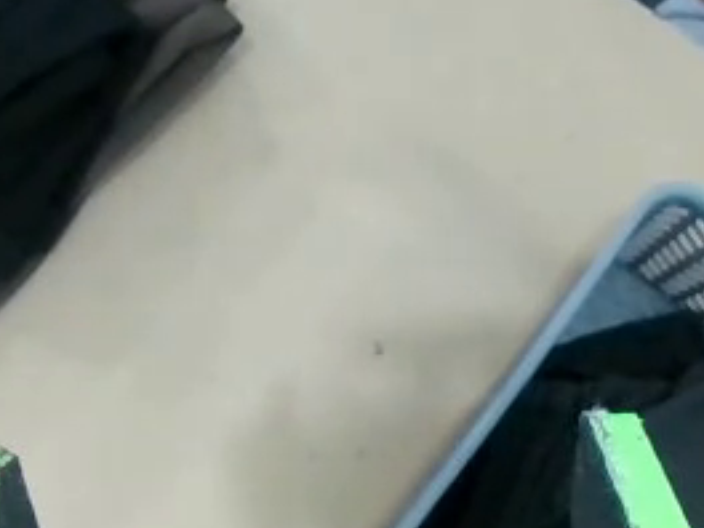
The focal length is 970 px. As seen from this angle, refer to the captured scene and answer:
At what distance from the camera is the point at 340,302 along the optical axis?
20.38 inches

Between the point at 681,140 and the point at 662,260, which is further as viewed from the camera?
the point at 681,140

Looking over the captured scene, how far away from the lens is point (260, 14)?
0.54 metres

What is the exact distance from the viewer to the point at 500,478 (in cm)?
40.7

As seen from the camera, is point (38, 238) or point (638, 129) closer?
point (38, 238)

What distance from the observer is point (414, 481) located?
1.653 feet

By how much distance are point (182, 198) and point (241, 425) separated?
0.416 feet

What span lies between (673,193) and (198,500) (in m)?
0.29

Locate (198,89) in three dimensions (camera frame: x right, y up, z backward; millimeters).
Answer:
(-86, 97, -534)

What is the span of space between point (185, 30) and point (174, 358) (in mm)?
173

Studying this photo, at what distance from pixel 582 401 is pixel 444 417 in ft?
0.34

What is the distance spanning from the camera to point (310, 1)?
54.3cm

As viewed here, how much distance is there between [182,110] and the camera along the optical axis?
1.746 ft

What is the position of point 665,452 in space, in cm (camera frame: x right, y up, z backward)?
(12.8, -7.8, -38.1)

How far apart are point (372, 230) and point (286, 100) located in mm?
87

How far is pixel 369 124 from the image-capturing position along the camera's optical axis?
0.53m

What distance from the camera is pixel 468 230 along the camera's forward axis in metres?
0.52

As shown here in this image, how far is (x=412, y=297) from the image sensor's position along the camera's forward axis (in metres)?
0.52

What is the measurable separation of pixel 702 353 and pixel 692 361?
0.077 ft

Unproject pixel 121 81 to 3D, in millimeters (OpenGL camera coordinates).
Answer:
(-119, 93, -484)
